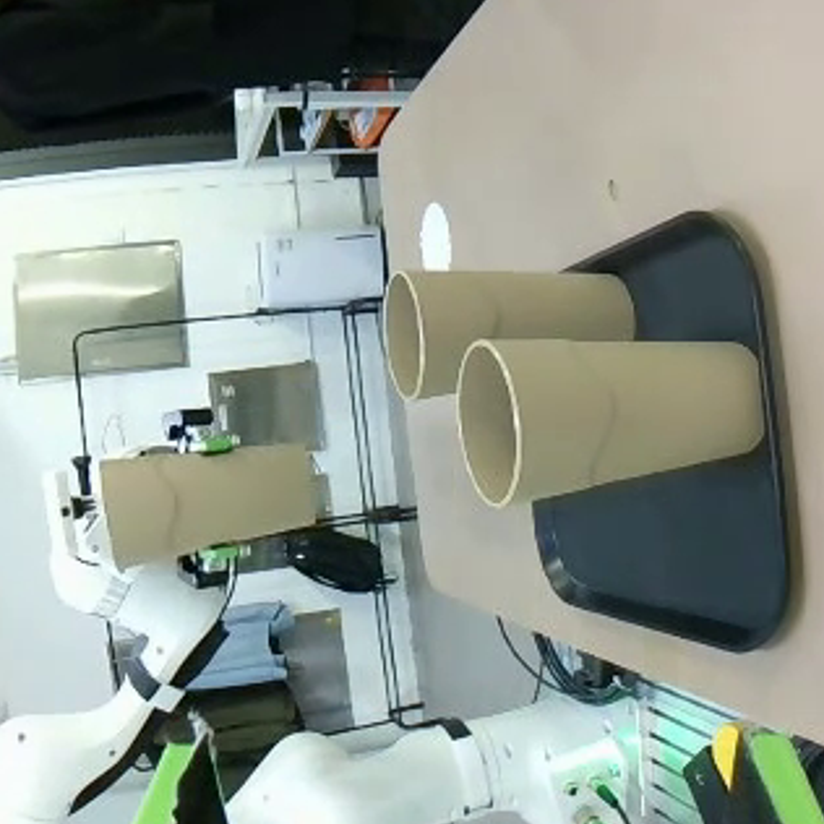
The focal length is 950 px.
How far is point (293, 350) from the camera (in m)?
4.360
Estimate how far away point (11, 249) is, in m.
3.957
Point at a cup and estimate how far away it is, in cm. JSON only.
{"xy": [436, 314], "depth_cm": 57.0}
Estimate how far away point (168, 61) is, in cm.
214.7
